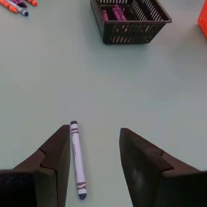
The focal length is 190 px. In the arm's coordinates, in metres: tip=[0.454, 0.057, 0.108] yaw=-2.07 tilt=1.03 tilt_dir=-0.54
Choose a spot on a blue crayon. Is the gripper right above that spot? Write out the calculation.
Blue crayon: at (77, 158)
Going straight down, the gripper lands at: (83, 180)
Offset right in the picture ≈ -0.006 m
Offset up in the picture ≈ 0.022 m
Picture right, in the arm's axes = (cos(yaw), sin(yaw)) = (cos(-2.07), sin(-2.07)) = (-0.479, -0.878)
Picture up, in the arm's axes = (-sin(yaw), cos(yaw)) = (0.878, -0.479)
Move = offset right · picture right + offset up · picture up = -0.006 · (-0.479, -0.878) + 0.022 · (0.878, -0.479) = (0.022, -0.005) m
Goal = tip + move = (0.454, 0.057) + (0.022, -0.005) = (0.476, 0.052) m
Length of the move = √(0.022² + (-0.005)²) = 0.023 m
Lined up (within 0.02 m)? 0.023 ≥ 0.02, so no
